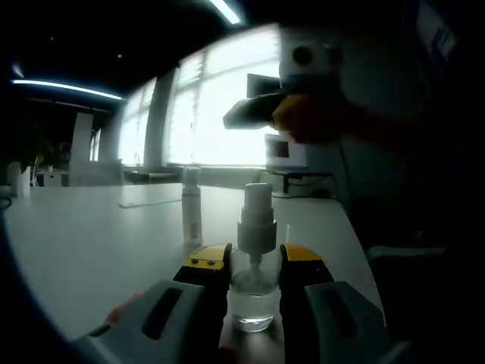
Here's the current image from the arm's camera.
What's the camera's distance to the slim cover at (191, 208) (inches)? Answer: The slim cover at (191, 208) lies at roughly 8.8 in from the camera.
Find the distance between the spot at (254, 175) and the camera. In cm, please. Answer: The camera is separated from the spot at (254, 175) by 151.7 cm.
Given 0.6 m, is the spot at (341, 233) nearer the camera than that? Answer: yes
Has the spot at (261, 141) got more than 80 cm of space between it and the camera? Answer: yes
